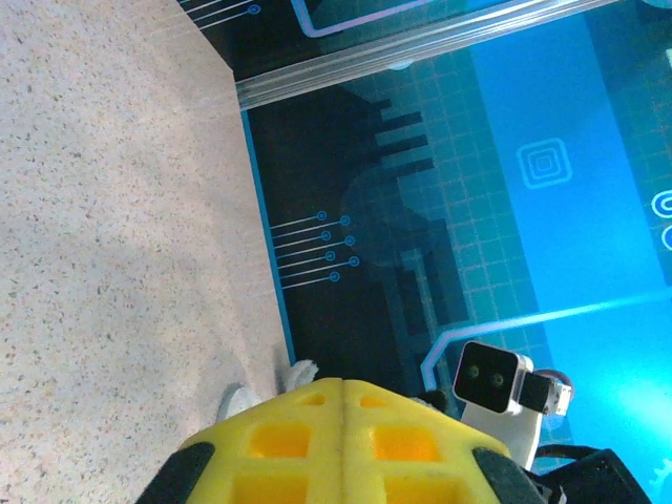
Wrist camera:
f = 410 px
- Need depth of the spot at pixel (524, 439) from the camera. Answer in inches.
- Around 10.3 inches.
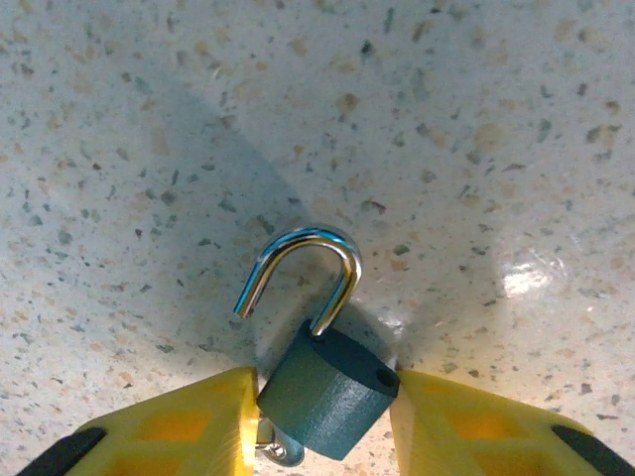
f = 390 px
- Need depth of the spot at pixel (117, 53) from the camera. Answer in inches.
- Around 2.7 inches.
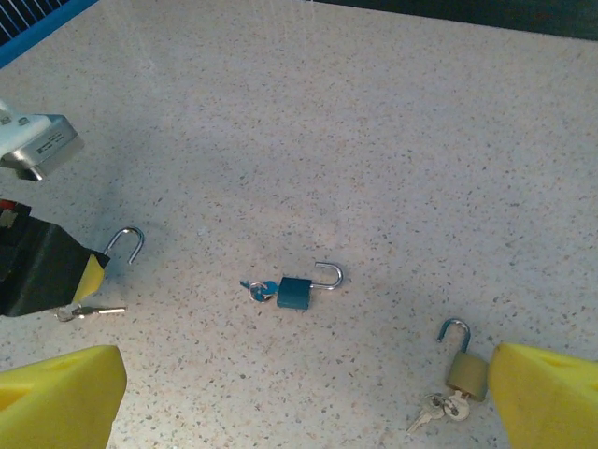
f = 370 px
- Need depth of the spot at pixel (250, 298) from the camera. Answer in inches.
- Around 11.8 inches.
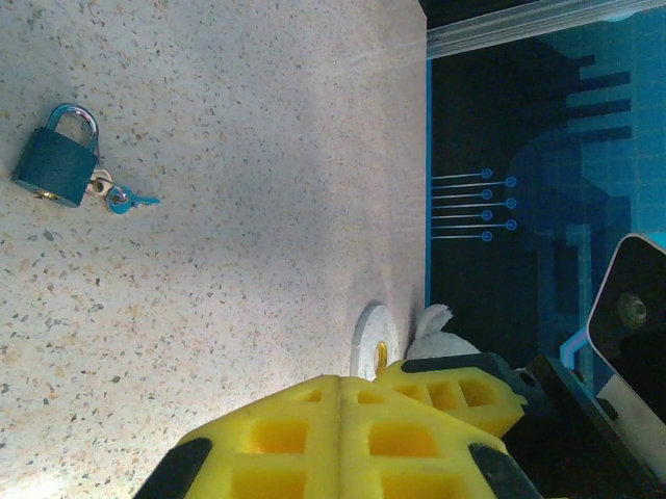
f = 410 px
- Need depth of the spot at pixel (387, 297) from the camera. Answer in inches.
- Around 20.4 inches.
